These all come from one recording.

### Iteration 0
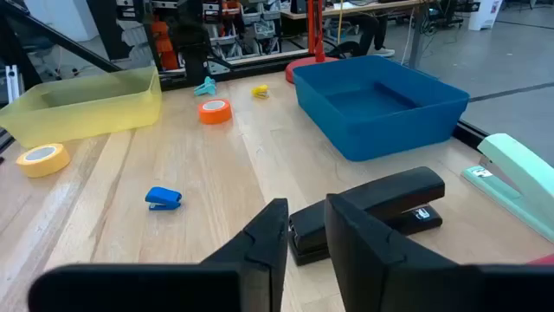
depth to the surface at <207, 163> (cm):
40.9
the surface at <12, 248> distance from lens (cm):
30.4
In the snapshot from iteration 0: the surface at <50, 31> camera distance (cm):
57.5

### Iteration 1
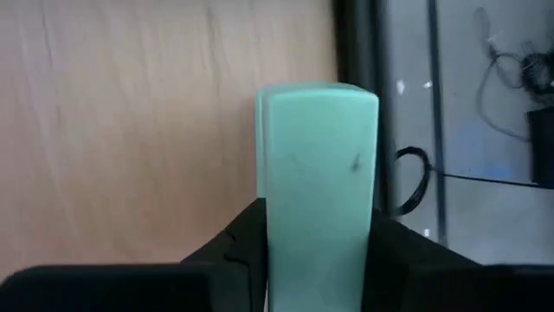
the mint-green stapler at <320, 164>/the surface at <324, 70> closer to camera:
mint-green stapler at <320, 164>
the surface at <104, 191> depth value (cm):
10.7
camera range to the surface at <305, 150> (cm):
6.9
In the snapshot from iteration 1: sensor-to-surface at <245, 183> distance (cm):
13.0

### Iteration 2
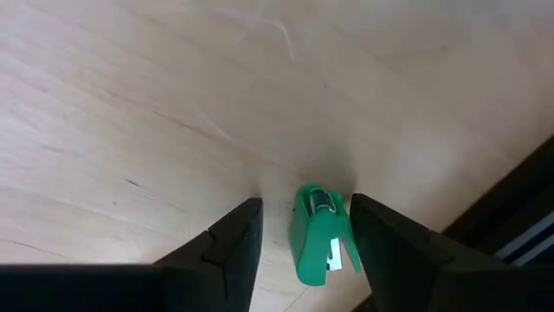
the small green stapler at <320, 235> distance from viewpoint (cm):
9.3

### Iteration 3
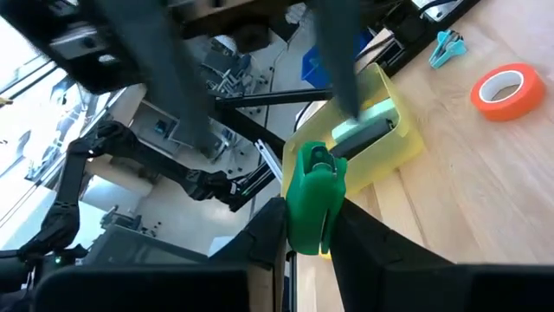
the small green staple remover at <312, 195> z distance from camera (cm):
8.5
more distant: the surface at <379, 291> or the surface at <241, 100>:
surface at <241, 100>
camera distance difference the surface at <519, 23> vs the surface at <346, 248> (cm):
28.2

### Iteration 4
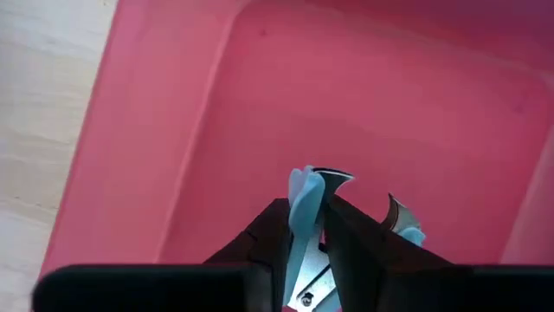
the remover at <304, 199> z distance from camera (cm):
9.5
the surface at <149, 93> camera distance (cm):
14.9
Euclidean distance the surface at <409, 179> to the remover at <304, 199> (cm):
6.8

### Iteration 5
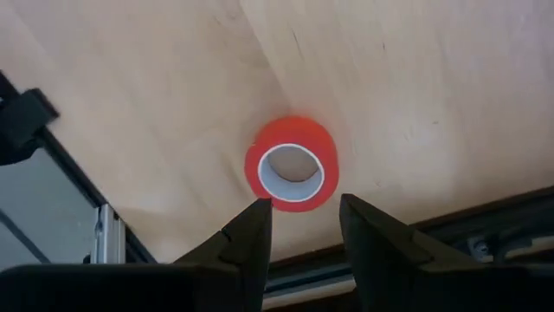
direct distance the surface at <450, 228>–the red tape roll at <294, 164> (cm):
11.1
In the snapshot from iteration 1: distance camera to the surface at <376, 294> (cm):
7.4
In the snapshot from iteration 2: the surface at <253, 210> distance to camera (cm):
8.9
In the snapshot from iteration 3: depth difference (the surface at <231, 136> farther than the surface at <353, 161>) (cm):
316.7
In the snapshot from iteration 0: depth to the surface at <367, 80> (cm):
58.8
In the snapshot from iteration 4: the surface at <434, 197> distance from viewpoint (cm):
13.2
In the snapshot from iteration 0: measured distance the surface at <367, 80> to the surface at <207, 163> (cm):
38.4
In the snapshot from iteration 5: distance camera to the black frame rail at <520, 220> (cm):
16.7
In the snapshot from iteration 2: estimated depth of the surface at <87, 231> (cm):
9.3
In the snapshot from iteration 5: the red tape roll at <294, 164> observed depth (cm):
19.3
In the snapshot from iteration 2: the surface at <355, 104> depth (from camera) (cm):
8.1
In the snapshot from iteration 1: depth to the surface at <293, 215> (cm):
7.3
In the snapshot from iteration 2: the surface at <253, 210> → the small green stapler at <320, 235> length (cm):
2.4
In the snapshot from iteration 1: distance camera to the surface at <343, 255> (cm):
7.6
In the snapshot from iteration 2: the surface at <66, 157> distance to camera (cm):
8.0
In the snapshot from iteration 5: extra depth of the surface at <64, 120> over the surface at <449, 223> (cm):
2.8
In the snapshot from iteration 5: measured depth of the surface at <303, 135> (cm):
16.4
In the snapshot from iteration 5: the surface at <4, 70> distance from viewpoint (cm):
20.3
